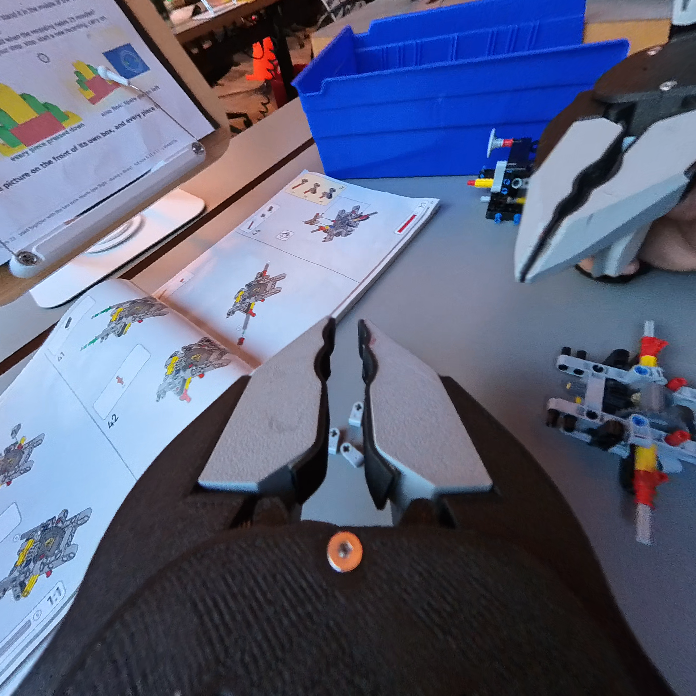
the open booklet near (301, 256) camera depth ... 30 centimetres
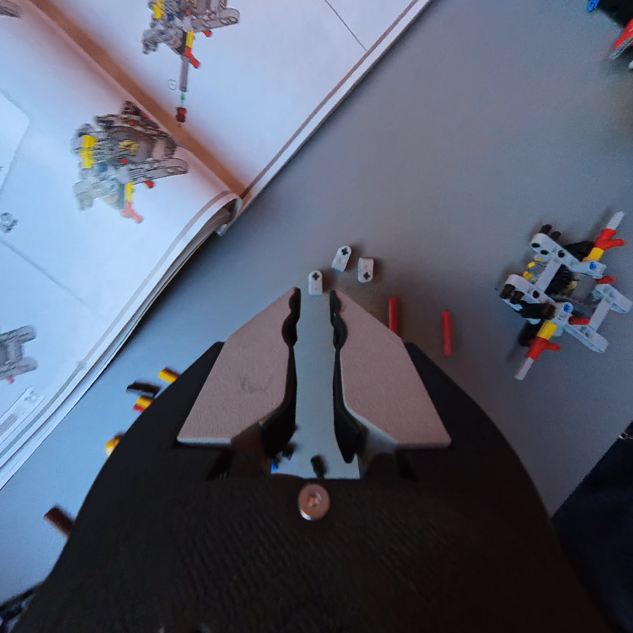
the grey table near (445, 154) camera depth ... 18 centimetres
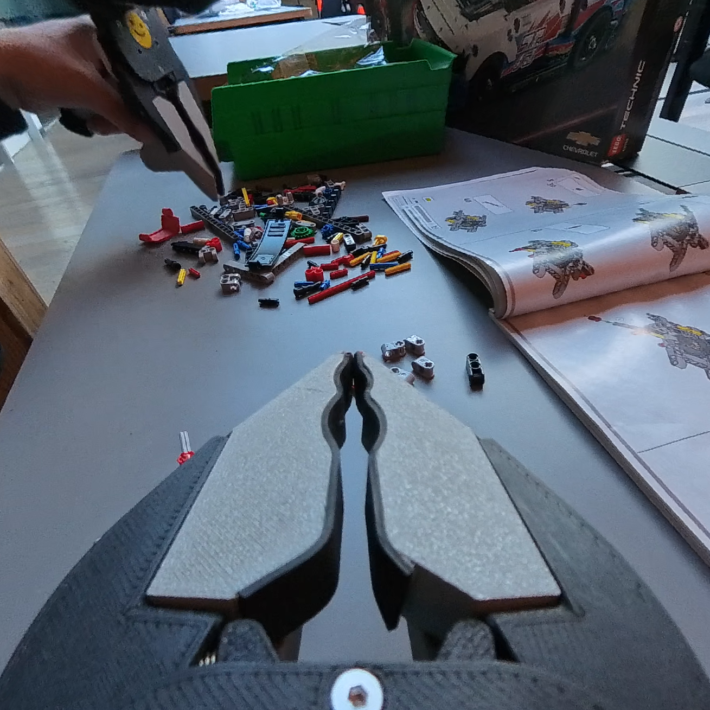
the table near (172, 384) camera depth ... 29 centimetres
